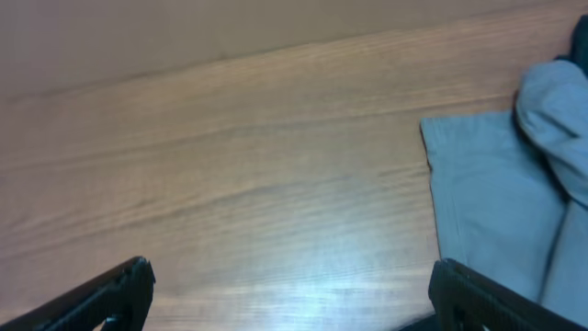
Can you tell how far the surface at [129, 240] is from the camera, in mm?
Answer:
371 millimeters.
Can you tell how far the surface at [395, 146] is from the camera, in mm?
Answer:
377 millimeters.
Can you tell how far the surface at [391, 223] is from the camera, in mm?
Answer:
329 millimeters.
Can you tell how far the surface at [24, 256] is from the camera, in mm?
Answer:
383 millimeters.
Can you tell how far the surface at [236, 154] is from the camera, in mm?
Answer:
411 millimeters.
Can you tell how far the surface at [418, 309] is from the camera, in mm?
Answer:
283 millimeters.
